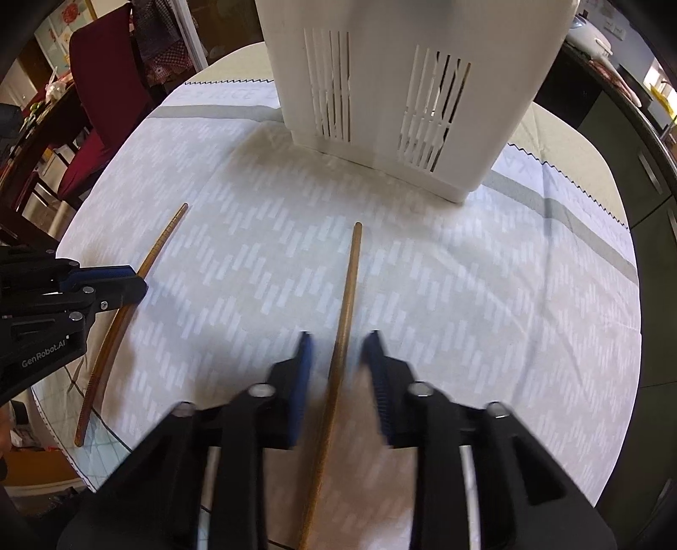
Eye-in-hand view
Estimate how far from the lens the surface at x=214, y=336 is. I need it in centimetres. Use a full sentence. The camera sees the surface at x=214, y=336 at a depth of 13.1 cm.
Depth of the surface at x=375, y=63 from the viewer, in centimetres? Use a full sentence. By my estimate, the surface at x=375, y=63 is 8.7 cm from the camera.
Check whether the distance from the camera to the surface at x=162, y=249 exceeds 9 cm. yes
